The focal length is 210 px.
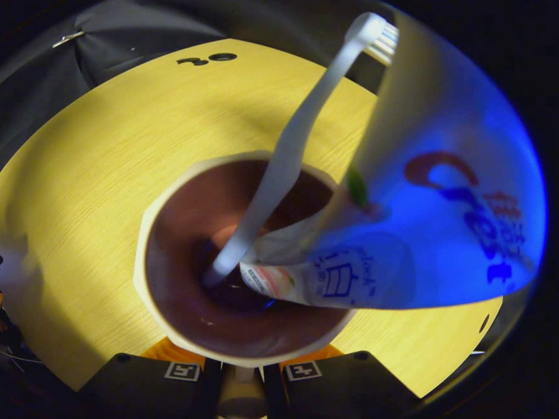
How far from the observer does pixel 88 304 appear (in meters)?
0.11

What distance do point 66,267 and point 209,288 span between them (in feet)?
0.57

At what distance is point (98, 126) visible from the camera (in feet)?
0.60

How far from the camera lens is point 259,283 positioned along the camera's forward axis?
0.10 metres

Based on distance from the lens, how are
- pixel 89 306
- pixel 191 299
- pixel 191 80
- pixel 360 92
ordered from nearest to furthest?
pixel 191 299
pixel 89 306
pixel 191 80
pixel 360 92

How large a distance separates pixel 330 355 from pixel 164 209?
0.326ft

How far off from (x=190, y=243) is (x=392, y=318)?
204 millimetres

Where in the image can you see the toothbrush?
(289, 157)

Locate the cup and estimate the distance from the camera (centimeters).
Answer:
[158, 239], 6.6 centimeters

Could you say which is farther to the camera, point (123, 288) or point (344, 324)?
point (123, 288)

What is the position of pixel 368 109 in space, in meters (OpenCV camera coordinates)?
(0.145, -0.173, 0.260)

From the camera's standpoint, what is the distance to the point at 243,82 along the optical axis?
0.24m

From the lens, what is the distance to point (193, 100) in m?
0.21

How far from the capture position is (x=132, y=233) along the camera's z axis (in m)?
0.15

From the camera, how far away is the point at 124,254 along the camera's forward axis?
0.454 ft

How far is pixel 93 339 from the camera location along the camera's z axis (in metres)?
0.10

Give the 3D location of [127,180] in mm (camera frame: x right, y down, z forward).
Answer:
(-150, -37, 164)

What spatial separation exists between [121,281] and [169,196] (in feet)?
0.46

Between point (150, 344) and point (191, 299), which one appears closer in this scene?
point (191, 299)
